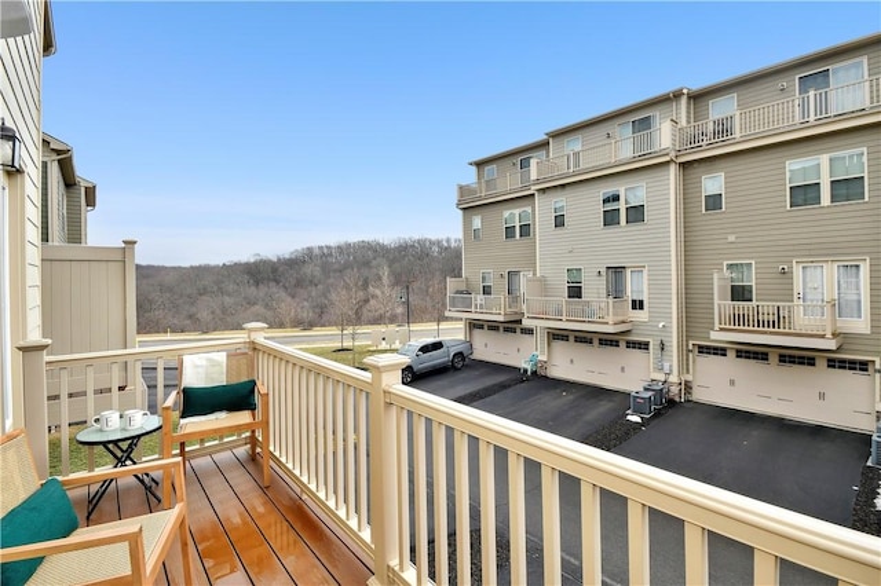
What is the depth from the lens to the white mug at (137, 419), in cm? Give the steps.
Edge pixels: (123, 415), (149, 415)
Physical size parallel to the image plane ≈ 19.4 cm
Size in pixels = 149 - 123 = 26 px
Focal length ≈ 410 px
Depth = focal length × physical size / size in pixels = 410 × 19.4 / 26 = 305.9 cm
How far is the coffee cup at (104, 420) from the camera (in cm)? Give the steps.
Edge pixels: (92, 420), (120, 420)
Physical size parallel to the image plane ≈ 19.8 cm
Size in pixels = 120 - 92 = 28 px
Depth = focal length × physical size / size in pixels = 410 × 19.8 / 28 = 289.9 cm
